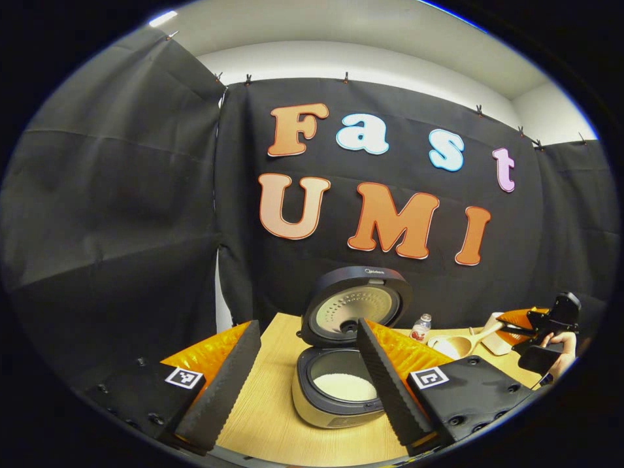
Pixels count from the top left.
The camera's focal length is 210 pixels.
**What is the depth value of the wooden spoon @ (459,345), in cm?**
Approx. 58.6 centimeters

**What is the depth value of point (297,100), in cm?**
Approx. 84.4 centimeters

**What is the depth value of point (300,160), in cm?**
Approx. 87.5 centimeters

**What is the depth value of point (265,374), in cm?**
Approx. 46.8 centimeters

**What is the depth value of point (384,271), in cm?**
Approx. 38.2 centimeters

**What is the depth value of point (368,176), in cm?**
Approx. 83.5 centimeters

